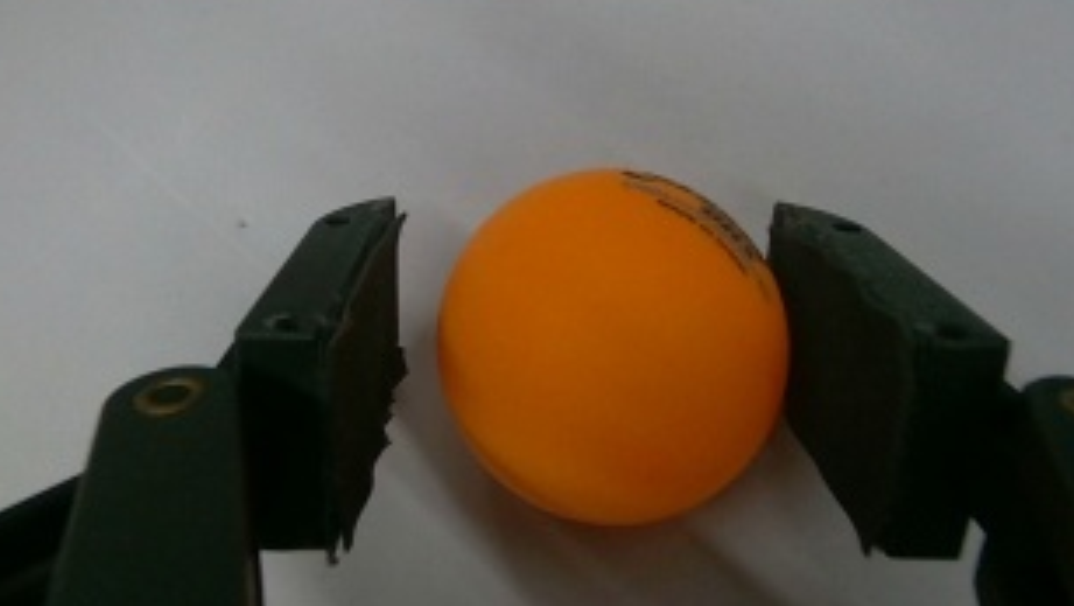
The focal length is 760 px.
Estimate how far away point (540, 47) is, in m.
0.135
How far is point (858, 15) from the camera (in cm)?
13.4
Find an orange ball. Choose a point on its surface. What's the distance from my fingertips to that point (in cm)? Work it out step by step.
Where the fingertips would meet: at (566, 243), depth ≈ 11.2 cm
Orange ball: at (613, 348), depth ≈ 7.7 cm
Ahead = object depth - fingertip depth = 7.7 - 11.2 = -3.5 cm
Right of the fingertips ≈ 0.2 cm
Down from the fingertips ≈ 0.9 cm
Total distance = sqrt(ahead^2 + right^2 + down^2) = sqrt((-3.5)^2 + 0.2^2 + 0.9^2) = 3.6 cm
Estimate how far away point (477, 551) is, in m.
0.099
